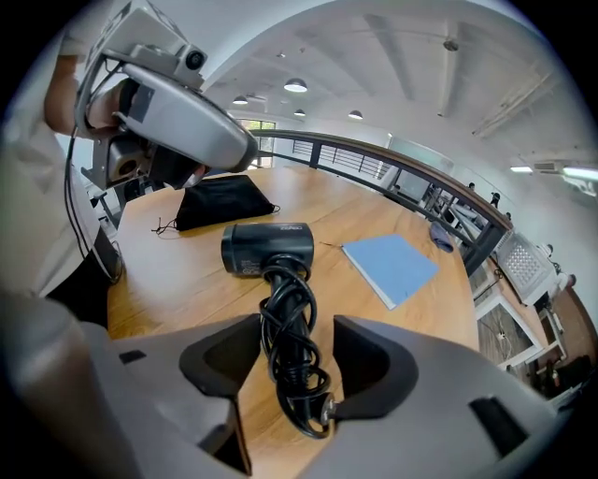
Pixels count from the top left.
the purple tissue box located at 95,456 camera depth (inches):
Can't see any purple tissue box.
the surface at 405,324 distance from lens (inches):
6
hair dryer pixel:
265,247
